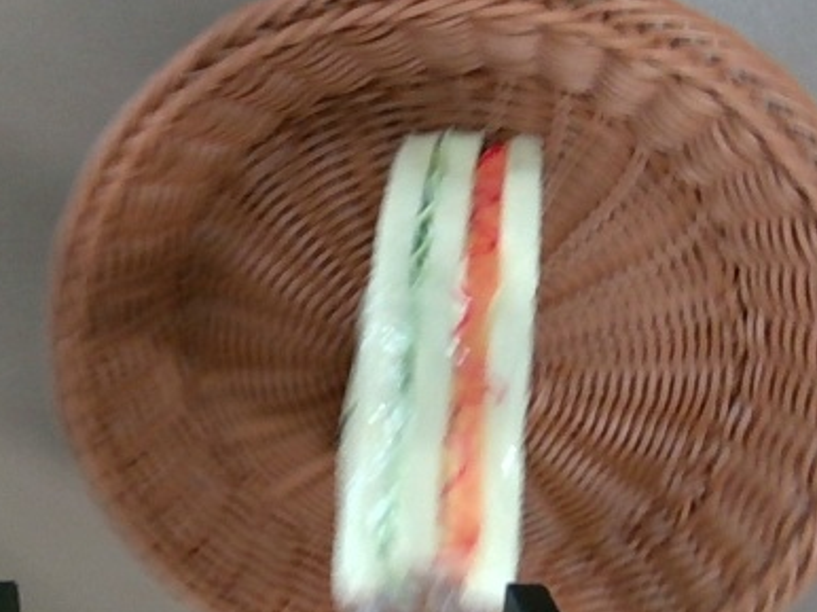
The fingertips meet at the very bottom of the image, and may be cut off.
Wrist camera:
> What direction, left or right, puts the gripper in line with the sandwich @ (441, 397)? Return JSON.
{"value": "right"}
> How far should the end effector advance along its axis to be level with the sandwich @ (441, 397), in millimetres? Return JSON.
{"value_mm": 81}
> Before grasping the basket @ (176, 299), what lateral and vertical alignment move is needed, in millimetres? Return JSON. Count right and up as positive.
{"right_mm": -49, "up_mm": 37}
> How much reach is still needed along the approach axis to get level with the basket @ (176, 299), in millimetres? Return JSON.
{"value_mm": 179}
